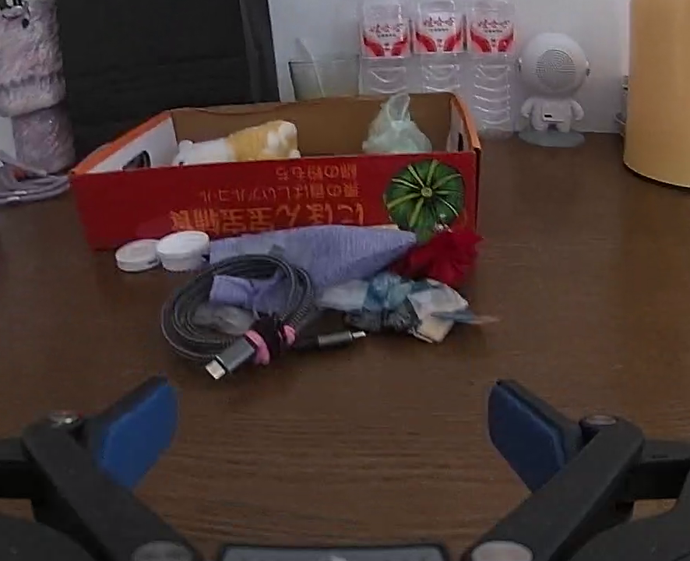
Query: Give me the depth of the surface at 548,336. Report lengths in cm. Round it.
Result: Approx. 31 cm.
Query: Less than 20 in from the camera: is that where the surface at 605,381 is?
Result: Yes.
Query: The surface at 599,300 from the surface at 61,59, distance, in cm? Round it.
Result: Approx. 68 cm.
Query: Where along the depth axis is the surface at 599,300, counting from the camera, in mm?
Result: Approx. 336 mm.
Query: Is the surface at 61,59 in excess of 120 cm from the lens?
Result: No.
